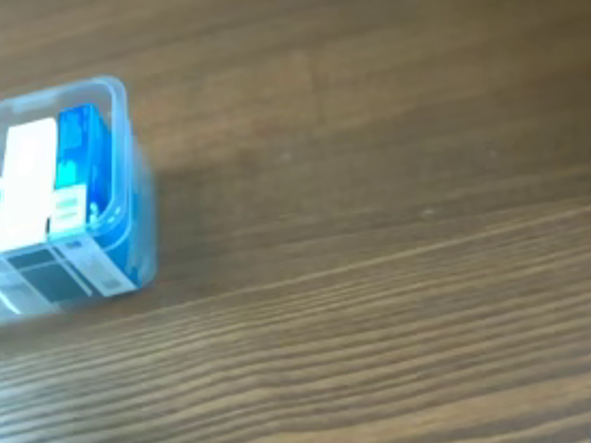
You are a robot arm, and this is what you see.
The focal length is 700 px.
front-most of pixel (x=439, y=201), pixel (x=561, y=353): pixel (x=561, y=353)
front-most of pixel (x=203, y=416), pixel (x=493, y=91): pixel (x=203, y=416)
pixel (x=44, y=162) depth: 0.471 metres
pixel (x=362, y=216) depth value: 0.503 metres
estimated depth of pixel (x=387, y=203): 0.504 metres
distance between pixel (x=439, y=201) and pixel (x=493, y=91): 0.109 metres
